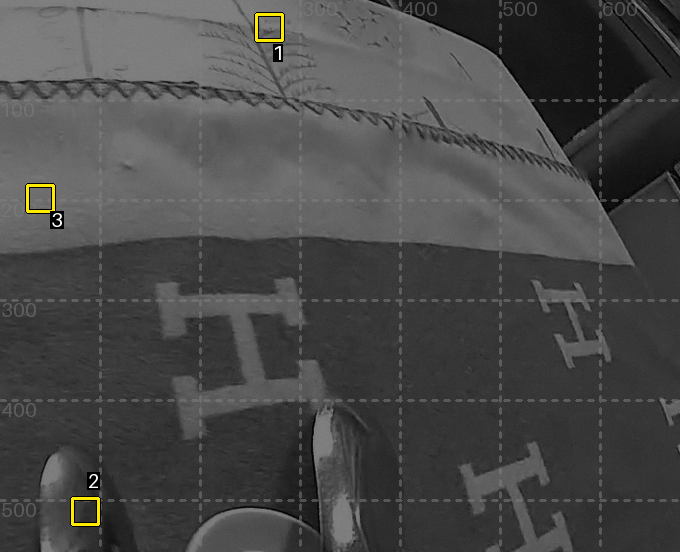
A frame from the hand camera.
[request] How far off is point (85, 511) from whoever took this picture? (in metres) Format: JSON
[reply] {"result_m": 0.098}
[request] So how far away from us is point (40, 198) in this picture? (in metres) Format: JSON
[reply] {"result_m": 0.147}
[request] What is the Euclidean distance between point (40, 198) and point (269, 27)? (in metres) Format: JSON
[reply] {"result_m": 0.167}
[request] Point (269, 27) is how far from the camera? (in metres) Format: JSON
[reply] {"result_m": 0.269}
